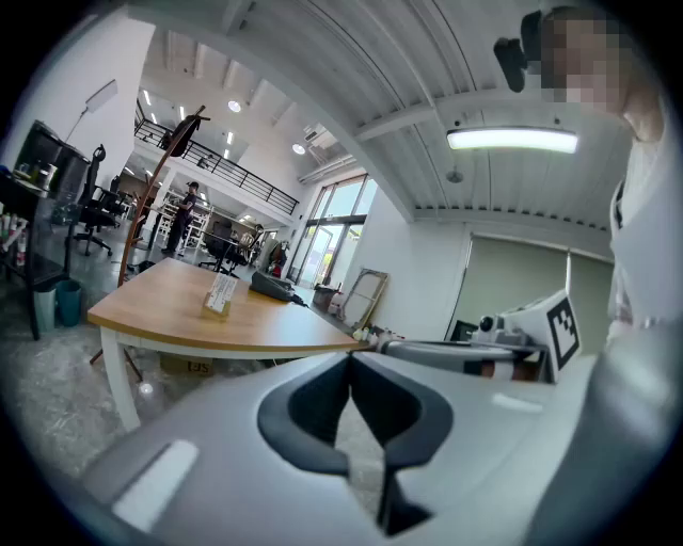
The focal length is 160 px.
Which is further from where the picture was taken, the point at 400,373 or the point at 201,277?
the point at 201,277

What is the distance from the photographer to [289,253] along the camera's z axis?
19.963 ft

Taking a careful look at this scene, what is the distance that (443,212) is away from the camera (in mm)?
2610

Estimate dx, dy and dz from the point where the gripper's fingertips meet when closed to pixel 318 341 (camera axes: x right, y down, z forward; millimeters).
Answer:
(-121, 235, 548)

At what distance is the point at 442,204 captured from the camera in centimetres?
253.7

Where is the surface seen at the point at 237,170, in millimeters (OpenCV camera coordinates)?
(-4082, -3975, 4856)

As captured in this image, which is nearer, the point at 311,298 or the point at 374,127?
the point at 374,127

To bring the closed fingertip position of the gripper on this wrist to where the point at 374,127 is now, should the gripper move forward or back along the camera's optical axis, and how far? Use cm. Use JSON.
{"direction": "forward", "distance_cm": 128.6}

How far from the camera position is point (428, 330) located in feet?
7.803

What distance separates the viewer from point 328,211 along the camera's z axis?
18.644 feet

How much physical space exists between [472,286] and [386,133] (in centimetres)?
260.5

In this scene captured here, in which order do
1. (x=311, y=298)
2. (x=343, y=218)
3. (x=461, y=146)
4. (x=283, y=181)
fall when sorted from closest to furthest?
(x=461, y=146)
(x=311, y=298)
(x=343, y=218)
(x=283, y=181)

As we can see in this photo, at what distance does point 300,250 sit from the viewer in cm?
605.2

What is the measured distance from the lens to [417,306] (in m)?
2.604

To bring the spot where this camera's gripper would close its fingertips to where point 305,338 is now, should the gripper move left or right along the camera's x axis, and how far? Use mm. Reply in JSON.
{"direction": "left", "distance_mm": 173}

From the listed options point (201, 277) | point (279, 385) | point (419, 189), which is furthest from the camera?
point (419, 189)

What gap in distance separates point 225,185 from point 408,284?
660.5cm

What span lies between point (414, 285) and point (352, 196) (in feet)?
12.291

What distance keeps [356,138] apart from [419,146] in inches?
31.15

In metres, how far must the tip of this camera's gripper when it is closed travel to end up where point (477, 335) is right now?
0.139

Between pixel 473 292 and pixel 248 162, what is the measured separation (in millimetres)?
7943

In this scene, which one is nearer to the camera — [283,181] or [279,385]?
[279,385]

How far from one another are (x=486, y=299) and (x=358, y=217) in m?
3.688

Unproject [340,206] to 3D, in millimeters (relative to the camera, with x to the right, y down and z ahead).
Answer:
(-140, -2339, 5294)

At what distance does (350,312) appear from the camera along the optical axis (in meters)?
3.219

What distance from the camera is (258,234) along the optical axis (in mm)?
2721

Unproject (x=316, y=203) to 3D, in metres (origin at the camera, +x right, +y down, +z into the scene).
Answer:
(-1.165, -2.914, 6.227)
